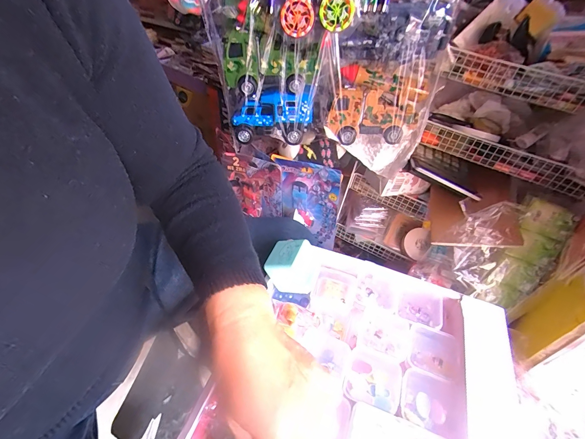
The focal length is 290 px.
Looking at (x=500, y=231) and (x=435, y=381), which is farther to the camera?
(x=500, y=231)

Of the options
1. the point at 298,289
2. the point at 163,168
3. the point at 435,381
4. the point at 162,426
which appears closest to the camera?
the point at 163,168

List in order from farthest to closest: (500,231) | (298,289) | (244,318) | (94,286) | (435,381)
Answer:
(500,231) > (298,289) > (435,381) > (244,318) > (94,286)

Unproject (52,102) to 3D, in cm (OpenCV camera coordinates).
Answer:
(-12.9, -6.3, 15.6)

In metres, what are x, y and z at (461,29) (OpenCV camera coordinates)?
(0.280, -0.313, 0.478)

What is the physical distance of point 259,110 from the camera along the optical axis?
486mm

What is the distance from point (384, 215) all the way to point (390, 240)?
0.067 m

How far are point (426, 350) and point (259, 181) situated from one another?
1.374 ft

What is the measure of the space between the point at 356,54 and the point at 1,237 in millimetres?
460

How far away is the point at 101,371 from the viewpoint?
338 mm

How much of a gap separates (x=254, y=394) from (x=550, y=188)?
587 millimetres

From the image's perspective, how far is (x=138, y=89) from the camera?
22.7 centimetres

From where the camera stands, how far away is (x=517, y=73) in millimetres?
453

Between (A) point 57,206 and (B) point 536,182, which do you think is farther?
(B) point 536,182

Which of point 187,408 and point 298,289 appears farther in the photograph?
point 187,408

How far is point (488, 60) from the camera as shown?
456 millimetres

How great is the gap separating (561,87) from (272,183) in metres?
0.487

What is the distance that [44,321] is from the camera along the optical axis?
0.168 meters

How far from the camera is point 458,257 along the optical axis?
0.505 m

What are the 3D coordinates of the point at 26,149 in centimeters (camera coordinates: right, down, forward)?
(-13.6, -3.6, 14.7)

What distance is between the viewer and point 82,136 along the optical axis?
0.175 metres

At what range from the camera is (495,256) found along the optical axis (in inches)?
19.11
